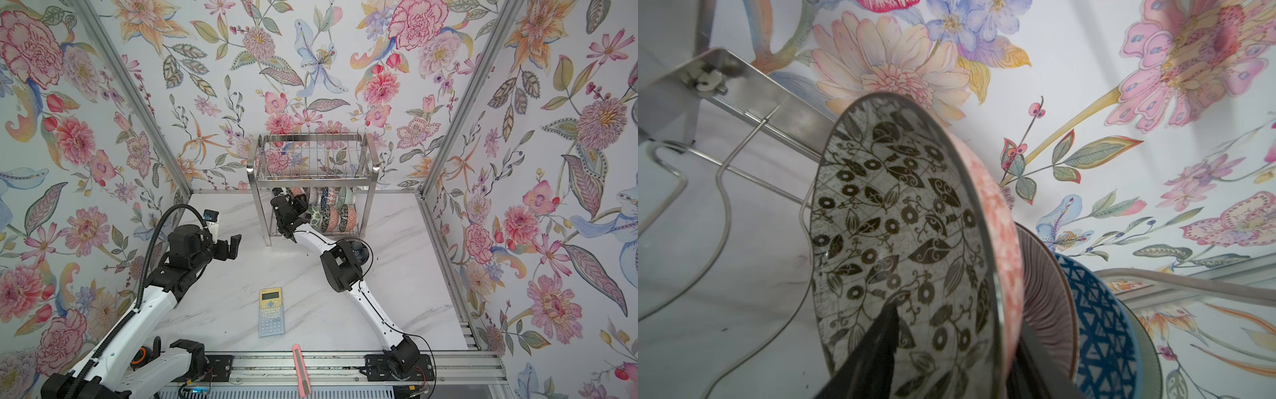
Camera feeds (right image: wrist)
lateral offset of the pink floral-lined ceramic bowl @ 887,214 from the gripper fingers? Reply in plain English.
My estimate is 0.034 m to the left.
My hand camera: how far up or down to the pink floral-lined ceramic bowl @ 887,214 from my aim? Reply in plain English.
The pink floral-lined ceramic bowl @ 887,214 is 0.017 m up.
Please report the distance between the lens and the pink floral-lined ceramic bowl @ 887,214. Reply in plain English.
That's 0.129 m.
